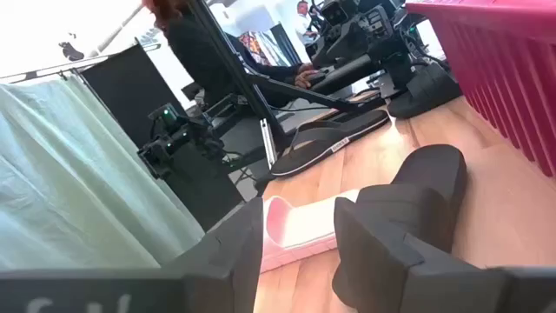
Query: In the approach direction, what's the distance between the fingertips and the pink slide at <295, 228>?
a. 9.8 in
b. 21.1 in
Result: a. 9.8 in
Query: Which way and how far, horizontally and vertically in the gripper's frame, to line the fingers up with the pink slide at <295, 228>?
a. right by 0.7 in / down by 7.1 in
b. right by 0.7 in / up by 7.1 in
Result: a. right by 0.7 in / down by 7.1 in
